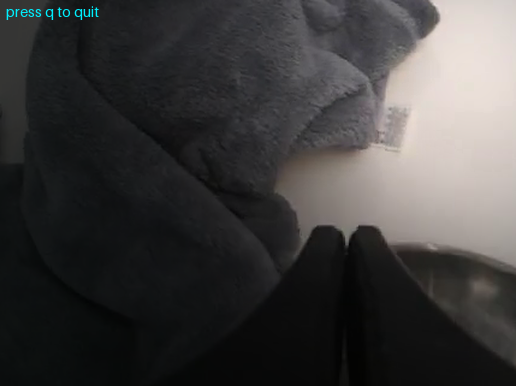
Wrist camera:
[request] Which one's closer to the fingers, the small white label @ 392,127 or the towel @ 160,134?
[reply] The towel.
